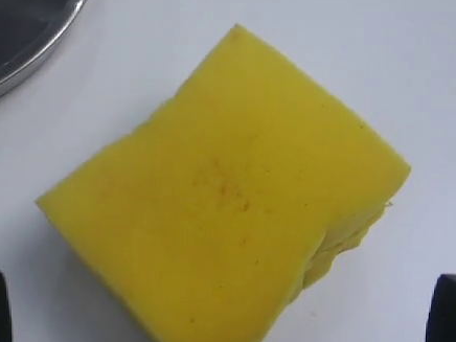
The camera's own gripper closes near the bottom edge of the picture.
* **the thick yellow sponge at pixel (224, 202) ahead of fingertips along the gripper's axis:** 0.08 metres.
